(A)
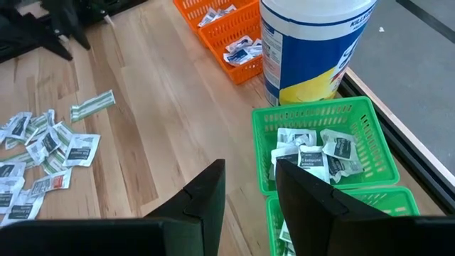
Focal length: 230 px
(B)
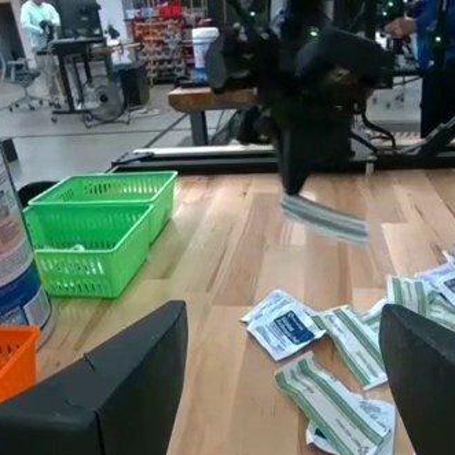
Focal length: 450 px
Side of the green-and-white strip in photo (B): right.
